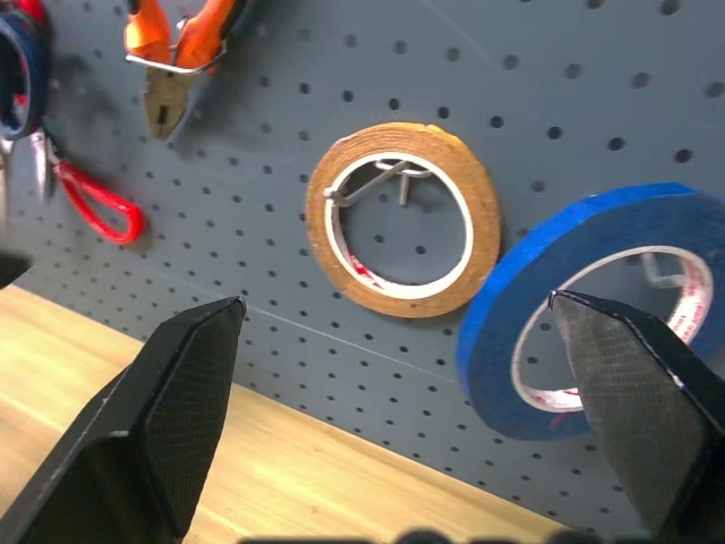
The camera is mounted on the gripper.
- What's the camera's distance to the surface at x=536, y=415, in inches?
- Looks like 7.9 inches.
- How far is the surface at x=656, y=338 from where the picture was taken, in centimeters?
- The depth is 7.5 centimeters.
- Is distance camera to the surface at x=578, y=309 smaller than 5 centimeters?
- No
